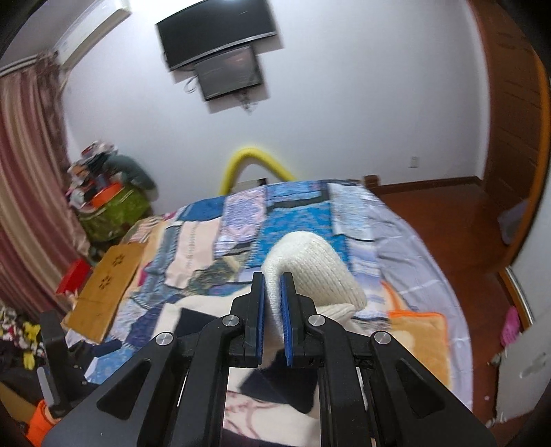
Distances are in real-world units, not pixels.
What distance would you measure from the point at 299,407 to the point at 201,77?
1.54 m

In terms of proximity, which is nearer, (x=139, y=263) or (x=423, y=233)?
(x=139, y=263)

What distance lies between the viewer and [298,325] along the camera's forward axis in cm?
7.8

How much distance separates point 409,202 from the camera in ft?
4.47

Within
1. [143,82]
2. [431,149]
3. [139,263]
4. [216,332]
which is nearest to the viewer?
[216,332]

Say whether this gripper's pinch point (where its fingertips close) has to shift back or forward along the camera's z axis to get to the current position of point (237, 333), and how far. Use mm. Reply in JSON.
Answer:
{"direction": "back", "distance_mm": 55}

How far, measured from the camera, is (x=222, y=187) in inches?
62.84

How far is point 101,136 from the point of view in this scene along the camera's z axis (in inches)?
52.58

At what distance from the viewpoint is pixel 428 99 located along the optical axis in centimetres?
101.0

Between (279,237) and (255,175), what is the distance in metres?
1.03

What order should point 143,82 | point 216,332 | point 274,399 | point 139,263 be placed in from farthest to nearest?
point 143,82 > point 139,263 > point 274,399 > point 216,332

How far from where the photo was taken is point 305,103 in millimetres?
1196

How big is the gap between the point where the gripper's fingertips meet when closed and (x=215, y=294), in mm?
384

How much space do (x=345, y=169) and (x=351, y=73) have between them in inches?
28.19

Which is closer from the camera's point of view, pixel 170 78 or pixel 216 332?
pixel 216 332

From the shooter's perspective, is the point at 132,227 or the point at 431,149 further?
the point at 431,149

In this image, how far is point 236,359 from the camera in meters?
0.07

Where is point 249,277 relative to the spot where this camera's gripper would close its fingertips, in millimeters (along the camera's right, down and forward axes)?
(-47, 76, 351)

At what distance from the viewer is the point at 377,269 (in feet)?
1.51

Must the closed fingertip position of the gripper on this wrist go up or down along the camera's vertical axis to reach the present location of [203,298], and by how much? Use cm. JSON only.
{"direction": "down", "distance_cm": 11.4}

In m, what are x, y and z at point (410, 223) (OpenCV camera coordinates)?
(0.952, -0.032, 1.204)

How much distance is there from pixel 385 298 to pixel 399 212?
117.0cm

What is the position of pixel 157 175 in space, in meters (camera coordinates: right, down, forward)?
(-0.941, -0.450, 1.581)

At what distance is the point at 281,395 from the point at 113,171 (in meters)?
1.78

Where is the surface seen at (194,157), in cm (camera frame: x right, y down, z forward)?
(-56.5, -54.0, 147.9)

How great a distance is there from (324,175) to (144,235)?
4.166 ft

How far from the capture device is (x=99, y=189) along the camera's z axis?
1.26 metres
